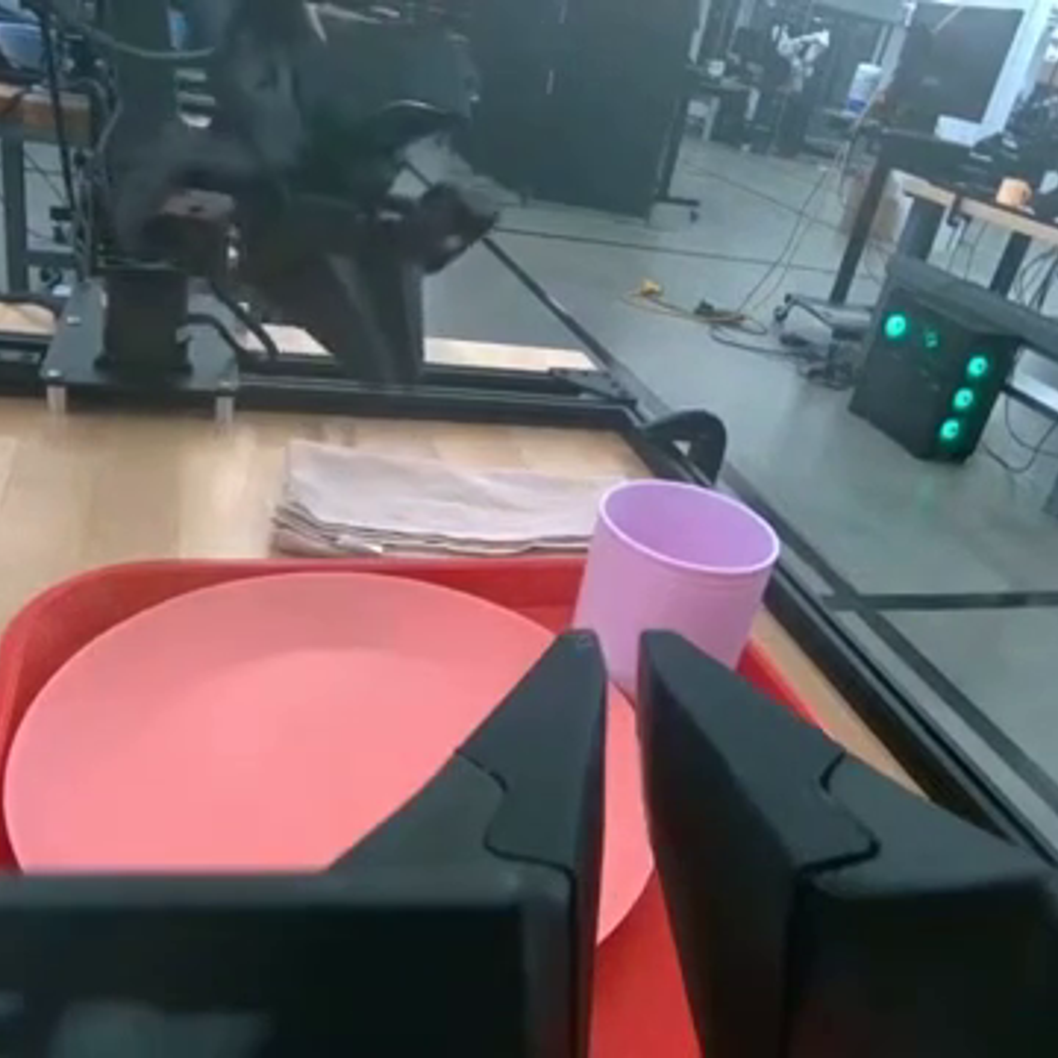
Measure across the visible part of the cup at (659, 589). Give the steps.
True size ≈ 7.8 cm
Edge pixels: (586, 569), (753, 615)
Apparent size = √((753 − 586)² + (615 − 569)²) = 173 px
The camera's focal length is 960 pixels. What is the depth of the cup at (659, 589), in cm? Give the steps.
Depth = focal length × true size / apparent size = 960 × 7.8 / 173 = 43.3 cm
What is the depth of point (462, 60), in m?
0.387
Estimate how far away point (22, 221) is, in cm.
261.5
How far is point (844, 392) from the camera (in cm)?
377.8
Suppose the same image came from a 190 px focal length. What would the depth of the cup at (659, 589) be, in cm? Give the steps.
Depth = focal length × true size / apparent size = 190 × 7.8 / 173 = 8.6 cm
